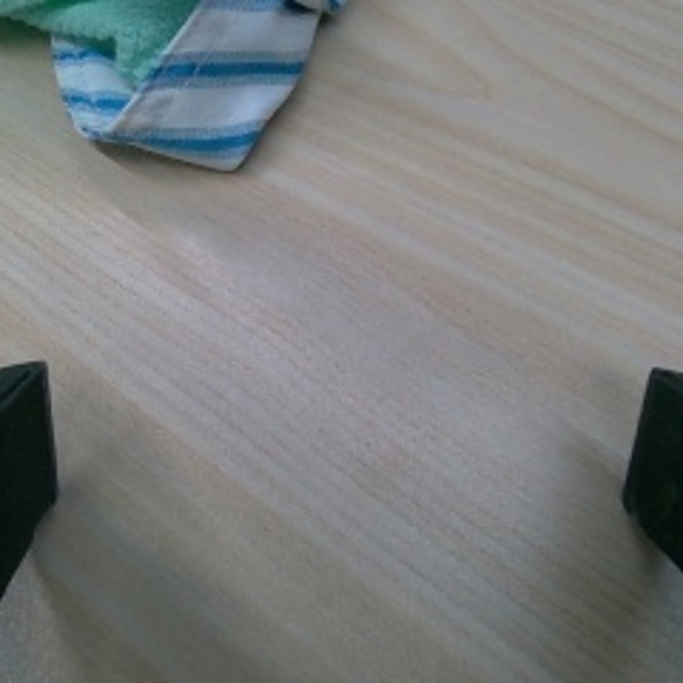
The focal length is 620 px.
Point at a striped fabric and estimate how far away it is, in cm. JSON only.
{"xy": [189, 115], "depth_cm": 12.1}
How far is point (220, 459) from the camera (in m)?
0.10
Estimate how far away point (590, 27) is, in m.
0.15
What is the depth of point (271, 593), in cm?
9.3
